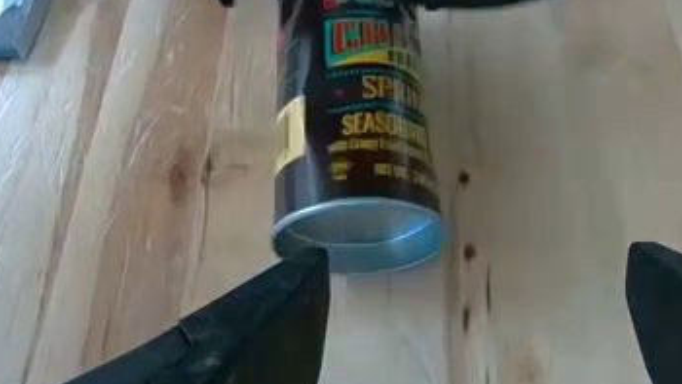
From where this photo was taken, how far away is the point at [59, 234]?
about 0.226 m
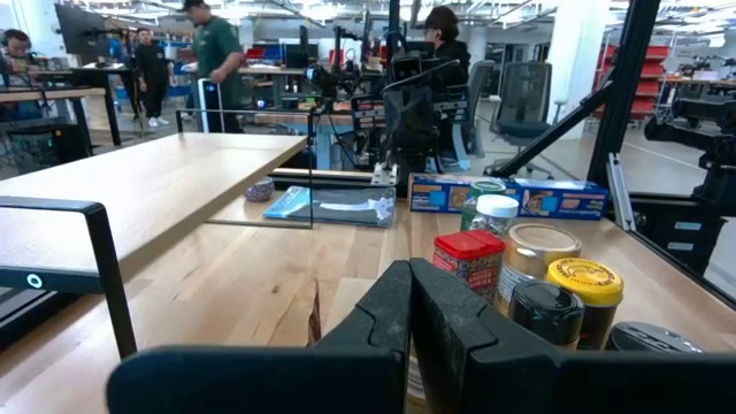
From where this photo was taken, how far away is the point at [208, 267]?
about 0.479 m
